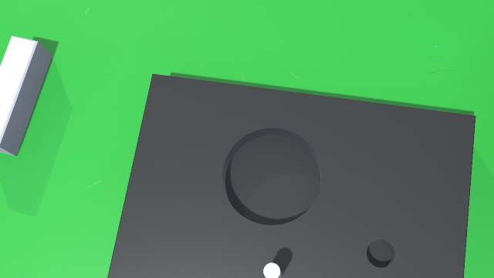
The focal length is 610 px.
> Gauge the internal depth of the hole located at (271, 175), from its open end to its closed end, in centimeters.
1.1 cm
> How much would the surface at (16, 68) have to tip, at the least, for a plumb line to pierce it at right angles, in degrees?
0°
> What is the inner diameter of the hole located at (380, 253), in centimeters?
1.1 cm
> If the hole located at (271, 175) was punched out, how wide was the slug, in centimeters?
4.3 cm
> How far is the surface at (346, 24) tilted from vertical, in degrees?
90°
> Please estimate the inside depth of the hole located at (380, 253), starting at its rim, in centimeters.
0.9 cm
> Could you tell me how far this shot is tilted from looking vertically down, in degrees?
16°
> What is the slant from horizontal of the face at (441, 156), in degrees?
0°
